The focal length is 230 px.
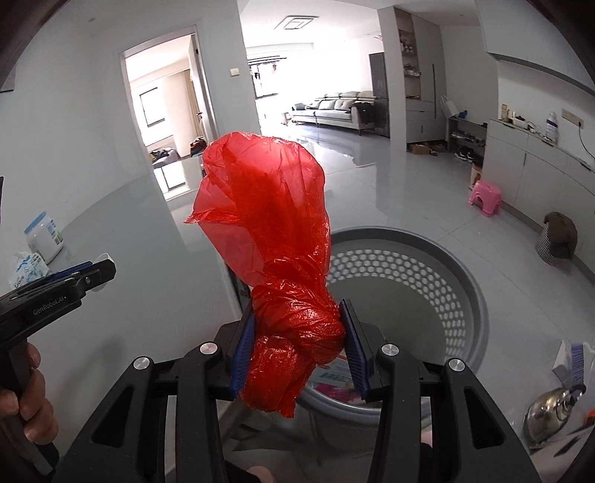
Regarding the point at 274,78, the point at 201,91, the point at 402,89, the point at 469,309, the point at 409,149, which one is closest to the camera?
the point at 469,309

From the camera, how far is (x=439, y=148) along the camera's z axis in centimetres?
285.6

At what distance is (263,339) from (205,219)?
0.065 metres

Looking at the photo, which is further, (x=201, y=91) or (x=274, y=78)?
(x=274, y=78)

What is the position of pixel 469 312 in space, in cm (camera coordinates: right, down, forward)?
(19.9, 6.8, 20.5)

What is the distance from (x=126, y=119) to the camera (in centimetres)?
140.7

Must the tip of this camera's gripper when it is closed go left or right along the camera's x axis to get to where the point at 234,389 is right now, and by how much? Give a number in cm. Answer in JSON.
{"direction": "left", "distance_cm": 2.1}

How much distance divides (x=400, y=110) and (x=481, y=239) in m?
2.387

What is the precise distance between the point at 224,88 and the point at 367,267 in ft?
7.301

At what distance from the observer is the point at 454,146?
9.341 feet

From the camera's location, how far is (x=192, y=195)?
49.6 cm

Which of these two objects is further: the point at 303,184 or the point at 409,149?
the point at 409,149

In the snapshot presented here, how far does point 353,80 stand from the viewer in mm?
3810

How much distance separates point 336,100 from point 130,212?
18.462 ft

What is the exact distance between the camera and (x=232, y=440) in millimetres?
137

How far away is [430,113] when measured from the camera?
266.9 centimetres

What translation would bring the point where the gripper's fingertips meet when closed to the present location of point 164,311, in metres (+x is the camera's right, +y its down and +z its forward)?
(-0.157, 0.030, 0.098)

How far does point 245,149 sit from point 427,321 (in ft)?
1.095

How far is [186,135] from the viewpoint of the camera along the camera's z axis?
4.767 meters

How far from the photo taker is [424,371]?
0.064m

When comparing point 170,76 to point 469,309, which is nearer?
point 469,309

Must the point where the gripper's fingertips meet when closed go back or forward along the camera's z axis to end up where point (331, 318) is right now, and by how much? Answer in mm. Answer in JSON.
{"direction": "back", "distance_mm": 30}

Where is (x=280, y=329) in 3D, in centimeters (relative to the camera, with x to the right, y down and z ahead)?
(-0.8, 3.4, 9.7)

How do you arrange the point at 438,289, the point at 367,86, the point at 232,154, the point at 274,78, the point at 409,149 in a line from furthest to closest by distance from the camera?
1. the point at 274,78
2. the point at 367,86
3. the point at 409,149
4. the point at 438,289
5. the point at 232,154

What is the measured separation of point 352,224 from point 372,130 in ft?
11.042

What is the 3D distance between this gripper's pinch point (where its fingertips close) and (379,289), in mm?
264

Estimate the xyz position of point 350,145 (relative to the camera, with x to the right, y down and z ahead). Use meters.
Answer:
(0.858, -1.799, 3.417)
